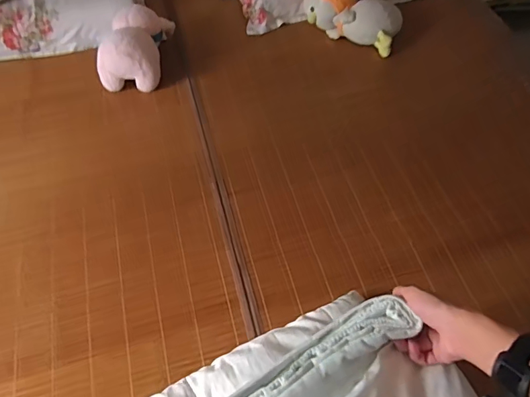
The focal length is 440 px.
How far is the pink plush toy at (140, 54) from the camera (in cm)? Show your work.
Endpoints: (142, 4), (142, 92)
True span ≈ 21.4 cm
Apparent span = 92 - 4 = 88 px
Depth = focal length · true span / apparent span = 440 · 21.4 / 88 = 107.0 cm
